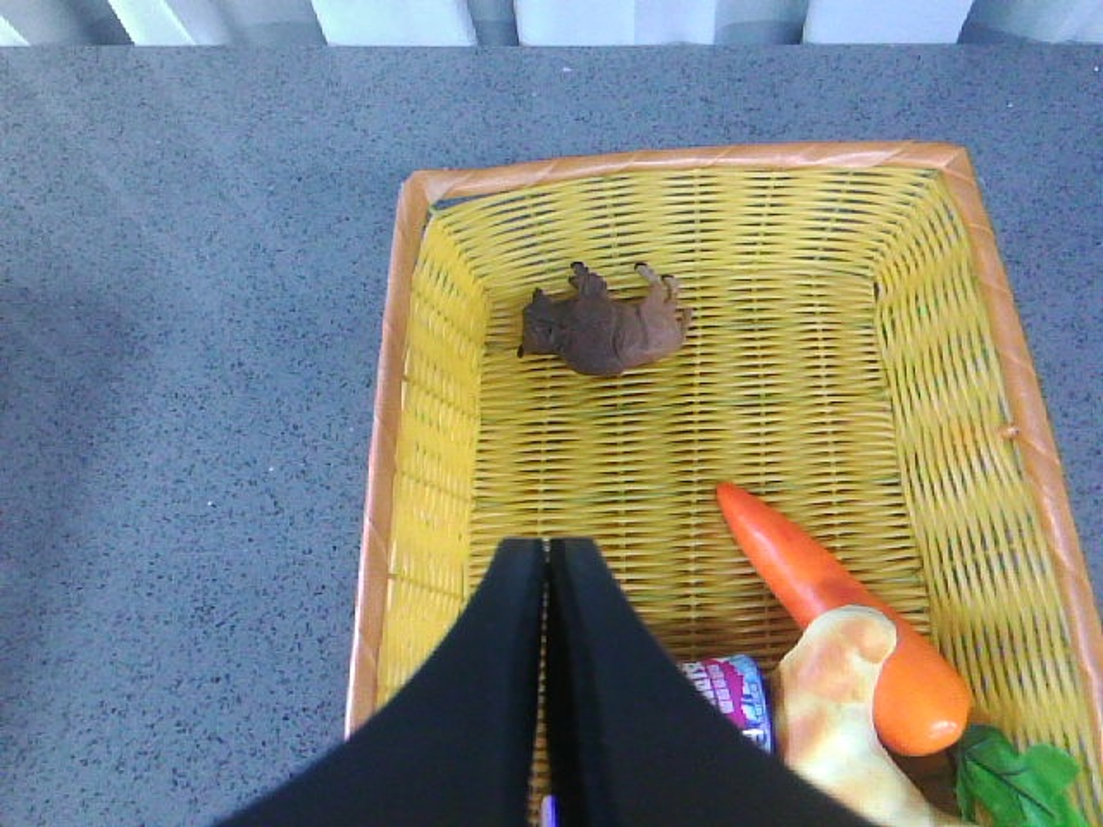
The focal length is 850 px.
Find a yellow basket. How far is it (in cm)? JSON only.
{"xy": [852, 379], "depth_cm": 44.0}
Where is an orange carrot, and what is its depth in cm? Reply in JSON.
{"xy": [921, 696], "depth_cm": 34.0}
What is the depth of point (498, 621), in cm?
8.8
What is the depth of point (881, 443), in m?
0.424
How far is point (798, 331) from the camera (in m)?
0.453
